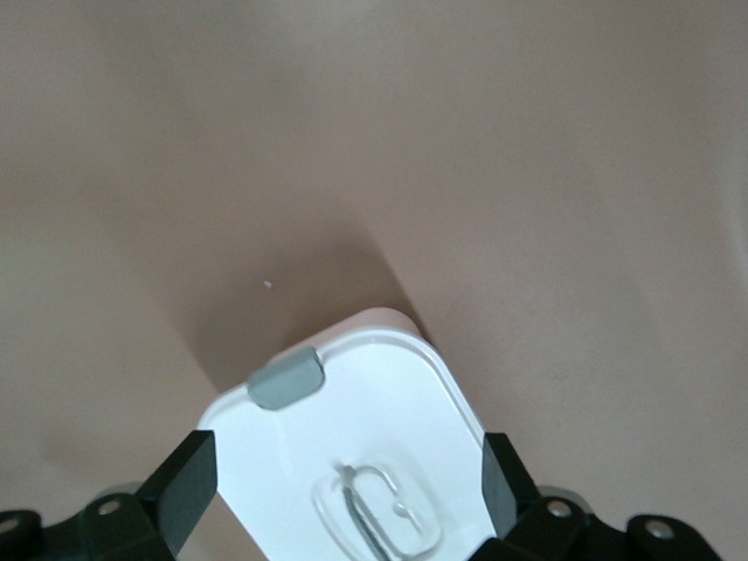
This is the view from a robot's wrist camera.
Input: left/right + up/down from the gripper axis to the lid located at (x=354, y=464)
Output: left: 0.4 in and down: 4.4 in
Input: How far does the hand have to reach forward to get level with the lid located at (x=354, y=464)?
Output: 8.5 in
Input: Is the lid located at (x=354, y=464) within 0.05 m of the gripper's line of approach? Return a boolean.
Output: false
